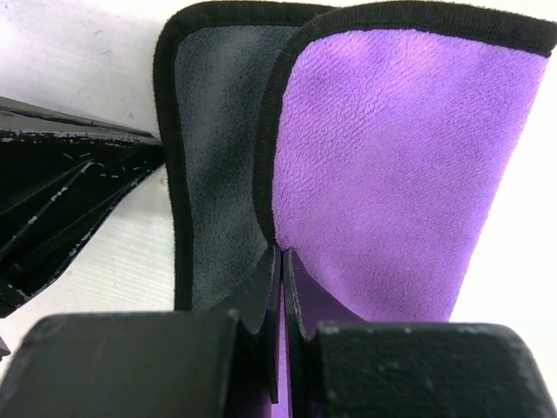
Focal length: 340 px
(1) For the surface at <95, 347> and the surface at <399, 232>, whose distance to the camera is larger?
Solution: the surface at <399, 232>
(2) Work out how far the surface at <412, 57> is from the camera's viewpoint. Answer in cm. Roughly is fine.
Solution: about 12 centimeters
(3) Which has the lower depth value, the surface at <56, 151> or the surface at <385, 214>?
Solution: the surface at <56, 151>
